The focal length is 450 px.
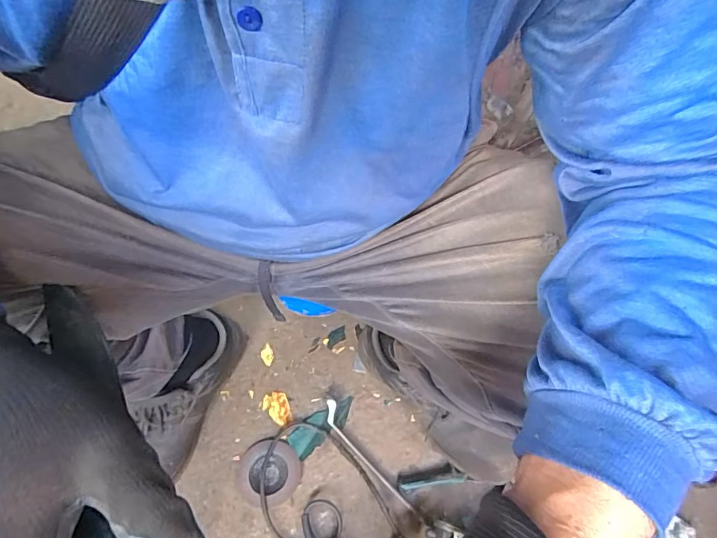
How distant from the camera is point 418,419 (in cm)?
71.1

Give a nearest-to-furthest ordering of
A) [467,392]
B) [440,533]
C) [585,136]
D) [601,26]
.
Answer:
[601,26]
[585,136]
[467,392]
[440,533]

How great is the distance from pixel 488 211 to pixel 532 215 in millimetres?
36

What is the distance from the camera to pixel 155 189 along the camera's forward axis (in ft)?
1.117

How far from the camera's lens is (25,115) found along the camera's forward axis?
106.9 cm

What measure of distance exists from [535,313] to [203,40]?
26.8cm

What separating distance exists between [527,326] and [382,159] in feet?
0.512

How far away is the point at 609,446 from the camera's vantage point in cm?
18.2

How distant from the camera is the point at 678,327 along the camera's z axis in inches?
8.02

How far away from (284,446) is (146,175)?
0.491m

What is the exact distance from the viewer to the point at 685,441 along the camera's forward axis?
7.02 inches

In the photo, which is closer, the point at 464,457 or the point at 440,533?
the point at 440,533

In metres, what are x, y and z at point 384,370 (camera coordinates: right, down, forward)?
(0.037, 0.143, 0.640)

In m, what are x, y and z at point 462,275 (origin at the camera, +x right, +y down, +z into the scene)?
(0.084, 0.005, 0.365)

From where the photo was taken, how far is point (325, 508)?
660 millimetres

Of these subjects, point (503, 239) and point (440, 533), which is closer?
point (503, 239)

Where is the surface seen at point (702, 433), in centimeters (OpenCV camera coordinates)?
(13.7, 6.5, 17.6)

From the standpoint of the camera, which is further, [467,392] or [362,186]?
[467,392]

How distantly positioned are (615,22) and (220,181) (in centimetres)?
25.7

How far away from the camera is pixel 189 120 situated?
0.297 m

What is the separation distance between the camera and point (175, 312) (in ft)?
1.607

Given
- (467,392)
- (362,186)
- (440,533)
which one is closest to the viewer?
(362,186)
